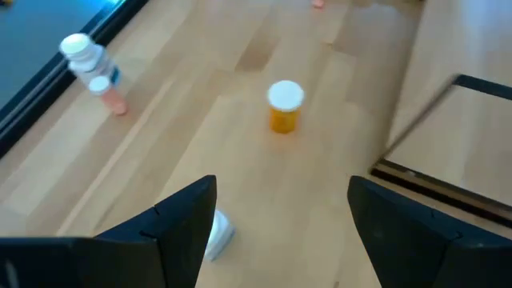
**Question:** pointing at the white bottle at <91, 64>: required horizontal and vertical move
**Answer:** 9.8 inches left / 1.6 inches up.

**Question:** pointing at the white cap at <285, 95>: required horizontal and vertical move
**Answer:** 0.9 inches right / 0.2 inches up.

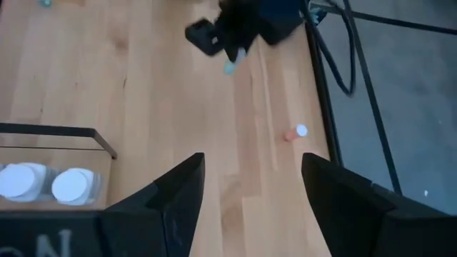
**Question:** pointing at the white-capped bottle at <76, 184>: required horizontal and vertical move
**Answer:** 8.1 inches left / 4.7 inches down.

